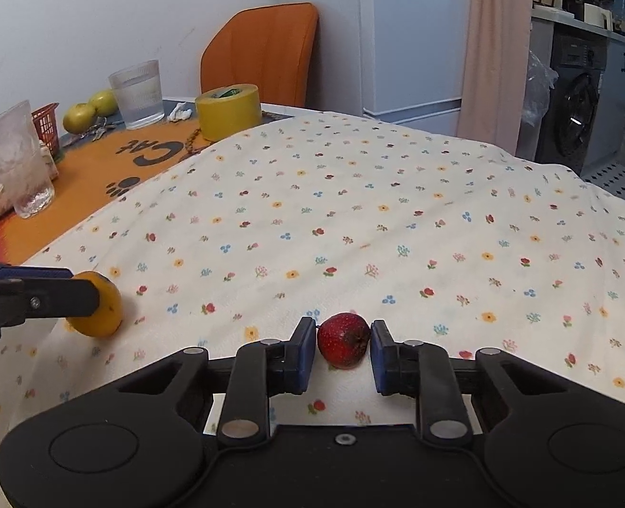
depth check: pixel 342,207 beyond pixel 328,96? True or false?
False
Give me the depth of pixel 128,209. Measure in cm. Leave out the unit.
28.1
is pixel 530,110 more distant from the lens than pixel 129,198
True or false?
True
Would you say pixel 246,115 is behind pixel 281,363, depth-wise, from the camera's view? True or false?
True
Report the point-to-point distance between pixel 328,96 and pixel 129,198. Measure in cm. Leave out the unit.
78.9
